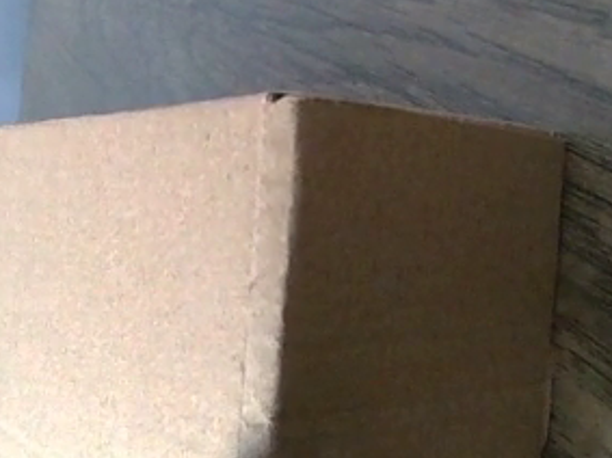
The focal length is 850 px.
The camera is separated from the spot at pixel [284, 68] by 21.1 centimetres.
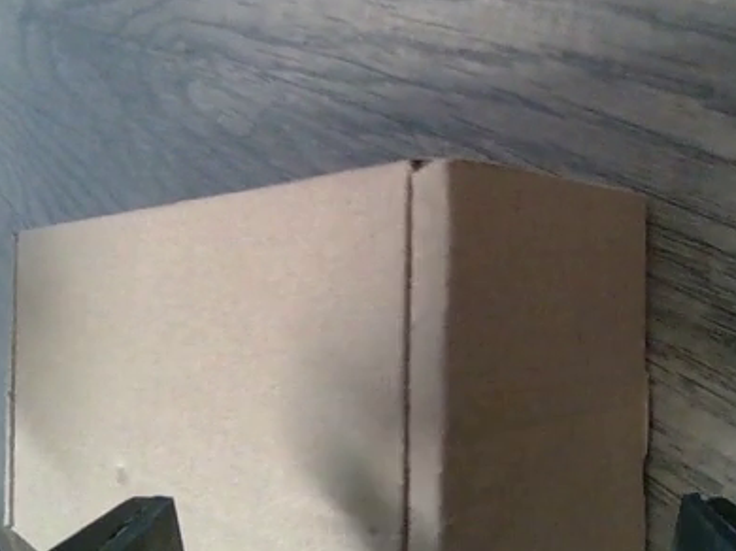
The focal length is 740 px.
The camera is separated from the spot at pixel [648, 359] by 12.3 centimetres.
